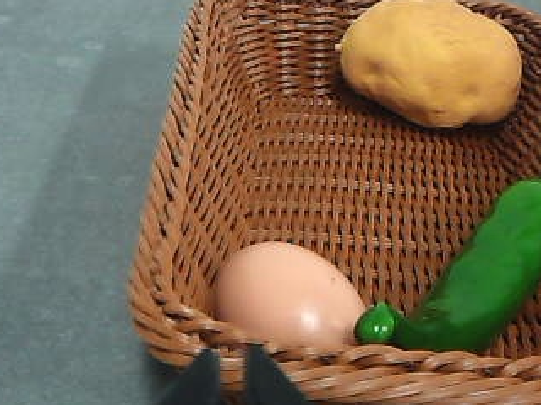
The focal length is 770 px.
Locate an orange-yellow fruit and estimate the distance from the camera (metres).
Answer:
(431, 61), 0.377 metres

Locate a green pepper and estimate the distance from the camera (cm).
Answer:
(489, 267), 28.6 cm

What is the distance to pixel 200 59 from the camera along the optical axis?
0.350 meters

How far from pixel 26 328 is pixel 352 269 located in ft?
0.431

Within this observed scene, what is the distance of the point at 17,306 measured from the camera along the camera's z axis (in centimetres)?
29.7

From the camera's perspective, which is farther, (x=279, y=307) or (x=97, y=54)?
(x=97, y=54)

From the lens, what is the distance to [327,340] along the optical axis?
0.246m

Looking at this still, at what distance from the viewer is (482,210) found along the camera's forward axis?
14.31 inches

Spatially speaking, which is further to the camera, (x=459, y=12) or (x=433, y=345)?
(x=459, y=12)

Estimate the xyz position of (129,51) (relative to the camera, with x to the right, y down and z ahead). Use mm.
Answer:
(-93, -100, 503)

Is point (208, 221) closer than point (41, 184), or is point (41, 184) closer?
point (208, 221)

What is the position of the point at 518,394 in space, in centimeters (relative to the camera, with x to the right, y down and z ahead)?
(6.3, 4.9, 20.2)

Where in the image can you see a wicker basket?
(237, 86)

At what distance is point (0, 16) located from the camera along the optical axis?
534mm

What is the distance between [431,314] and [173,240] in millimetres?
96

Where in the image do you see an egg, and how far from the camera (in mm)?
(286, 294), 253 mm

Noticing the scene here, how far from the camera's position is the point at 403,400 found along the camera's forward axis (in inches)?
7.90

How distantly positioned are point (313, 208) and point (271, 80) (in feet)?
0.369

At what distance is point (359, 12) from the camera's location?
43.0 cm

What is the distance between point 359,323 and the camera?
225mm

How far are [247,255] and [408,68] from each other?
15.7 centimetres
